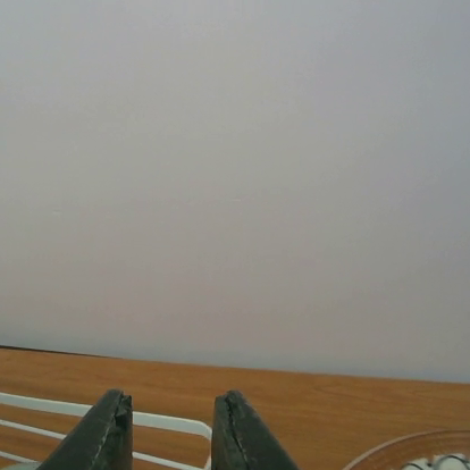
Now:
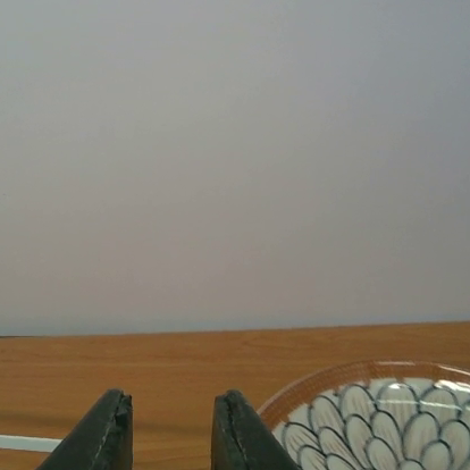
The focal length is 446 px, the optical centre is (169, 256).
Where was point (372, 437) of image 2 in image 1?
out of view
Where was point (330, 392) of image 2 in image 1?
[423, 461]
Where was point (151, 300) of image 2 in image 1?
[219, 332]
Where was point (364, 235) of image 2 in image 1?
[461, 286]
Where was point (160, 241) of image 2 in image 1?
[235, 273]
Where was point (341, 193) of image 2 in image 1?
[438, 240]
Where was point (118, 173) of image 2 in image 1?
[199, 202]
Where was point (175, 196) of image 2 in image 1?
[255, 230]
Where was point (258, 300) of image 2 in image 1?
[333, 343]
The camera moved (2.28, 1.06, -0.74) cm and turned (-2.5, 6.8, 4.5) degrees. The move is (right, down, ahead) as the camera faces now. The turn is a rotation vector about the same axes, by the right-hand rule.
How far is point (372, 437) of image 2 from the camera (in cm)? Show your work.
Same point in image 1: out of view, so can't triangulate
Estimated depth ≈ 28.4 cm
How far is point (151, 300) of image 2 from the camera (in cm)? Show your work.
Same point in image 1: (219, 332)
Lens distortion: small
Without the rotation = (219, 332) rotated by (2.5, -6.8, -4.5) degrees = (171, 310)
Shift in x = 171 − 151 = 20 px
Pixels from centre = 171 − 169 = 2 px
Depth = (focal length × move right − pixels from centre × move ahead) ÷ shift = (446 × 2.28 − 2 × (-0.74)) ÷ 20 = (1016.88 − (-1.48)) ÷ 20 = 1018.36 ÷ 20 = 50.9 cm
